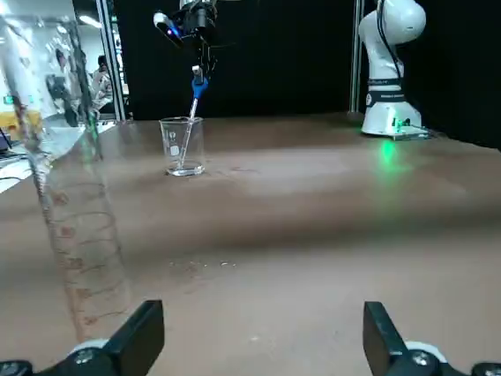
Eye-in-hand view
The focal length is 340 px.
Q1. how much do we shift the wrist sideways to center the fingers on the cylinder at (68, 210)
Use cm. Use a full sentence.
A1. The TCP must translate sideways to align with the cylinder at (68, 210), by 8.7 cm to the left.

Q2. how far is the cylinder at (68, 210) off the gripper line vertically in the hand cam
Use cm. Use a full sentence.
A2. To line the gripper up with the cylinder at (68, 210) in its own frame, it must move 4.4 cm up.

